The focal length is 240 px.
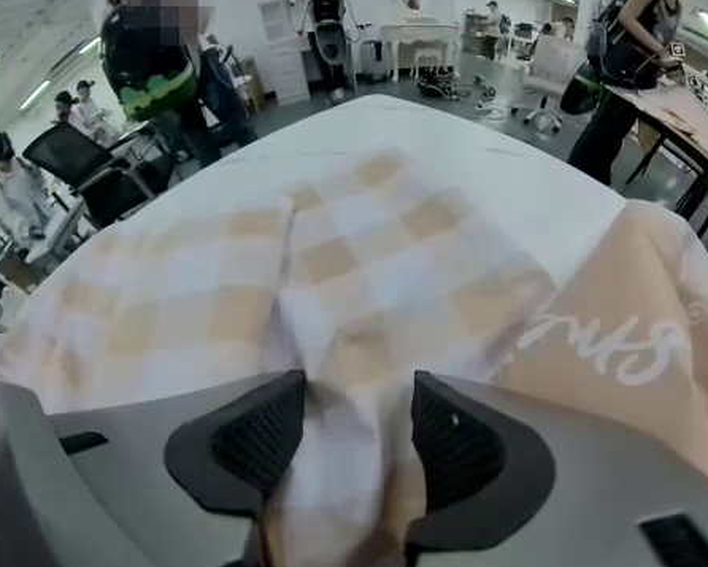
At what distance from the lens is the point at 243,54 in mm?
2032

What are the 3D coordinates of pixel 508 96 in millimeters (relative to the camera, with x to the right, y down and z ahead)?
(1904, -2253, 2098)

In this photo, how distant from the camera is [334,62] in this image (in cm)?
182.6

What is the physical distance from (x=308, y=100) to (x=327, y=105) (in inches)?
15.70

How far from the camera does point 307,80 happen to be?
2.48 metres

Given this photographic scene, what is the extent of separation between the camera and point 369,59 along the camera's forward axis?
2273mm

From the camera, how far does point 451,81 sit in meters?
1.98

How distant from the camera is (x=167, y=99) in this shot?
1.898ft

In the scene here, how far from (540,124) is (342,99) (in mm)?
2102

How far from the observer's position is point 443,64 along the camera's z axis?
249.4 cm

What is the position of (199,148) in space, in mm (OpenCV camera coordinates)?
(-754, -635, 933)

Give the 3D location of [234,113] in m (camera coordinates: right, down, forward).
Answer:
(-0.568, -0.781, 0.892)

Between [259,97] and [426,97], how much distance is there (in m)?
2.05

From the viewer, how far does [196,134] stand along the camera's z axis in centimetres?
87.4

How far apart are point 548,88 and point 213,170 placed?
106.34 inches

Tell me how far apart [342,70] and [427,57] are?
1304 mm

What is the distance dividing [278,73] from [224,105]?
2.08m

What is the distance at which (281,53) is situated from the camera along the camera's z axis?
1926mm
